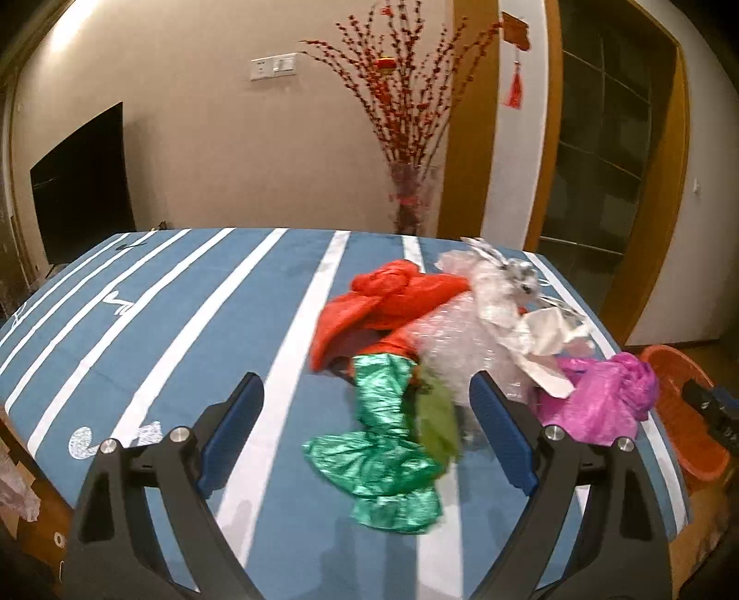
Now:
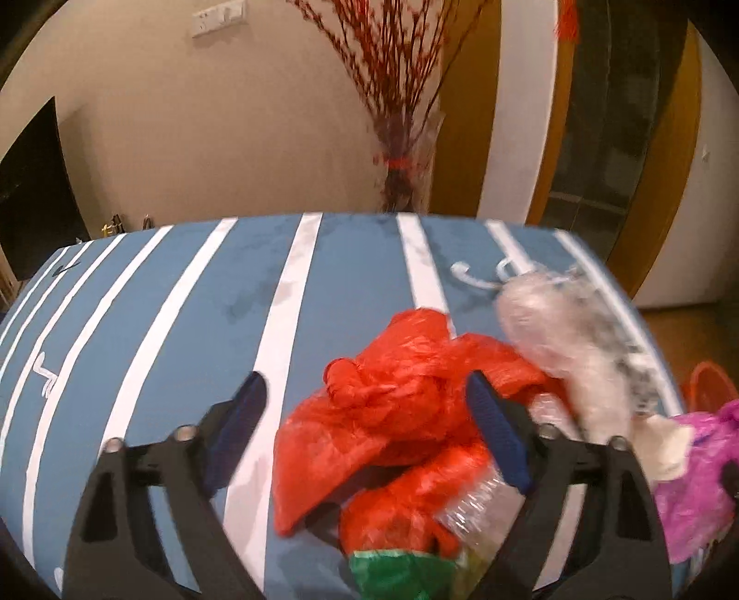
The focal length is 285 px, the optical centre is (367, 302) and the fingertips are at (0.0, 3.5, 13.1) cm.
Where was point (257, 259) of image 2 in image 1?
[303, 252]
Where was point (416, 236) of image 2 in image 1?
[413, 247]
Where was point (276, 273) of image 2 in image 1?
[317, 259]
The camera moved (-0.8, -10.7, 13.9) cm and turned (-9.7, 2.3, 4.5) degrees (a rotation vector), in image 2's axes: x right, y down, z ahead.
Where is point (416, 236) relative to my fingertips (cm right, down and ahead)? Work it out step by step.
In image 1: (413, 247)
Lens distortion: small
Without the rotation = (413, 247) rotated by (9.7, -2.3, -4.5) degrees = (397, 192)
Parallax in y = 192 - 236 = -44 px
Pixels from centre = 192 - 302 = -110 px
Depth = (focal length × move down - pixels from centre × move ahead) / parallax = (285 × (-10.7) - (-110) × 13.9) / (-44) = (-3049.5 - (-1529)) / (-44) = -1520.5 / (-44) = 34.6 cm
Right of the camera ≈ 6.1 cm
Down from the camera ≈ -8.2 cm
From the fingertips = (right, down, depth) - fingertips = (6.1, -8.2, 34.6) - (0.0, 3.5, 13.1) = (6.1, -11.7, 21.5) cm
Between the fingers? no
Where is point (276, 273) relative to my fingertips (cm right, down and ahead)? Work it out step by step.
In image 1: (317, 259)
Lens distortion: small
Without the rotation = (317, 259) rotated by (9.7, -2.3, -4.5) degrees = (297, 212)
Parallax in y = 212 - 273 = -61 px
Pixels from centre = 212 - 302 = -90 px
Depth = (focal length × move down - pixels from centre × move ahead) / parallax = (285 × (-10.7) - (-90) × 13.9) / (-61) = (-3049.5 - (-1251)) / (-61) = -1798.5 / (-61) = 29.5 cm
Right of the camera ≈ -9.8 cm
Down from the camera ≈ -3.1 cm
From the fingertips = (right, down, depth) - fingertips = (-9.8, -3.1, 29.5) - (0.0, 3.5, 13.1) = (-9.8, -6.6, 16.4) cm
Between the fingers? no
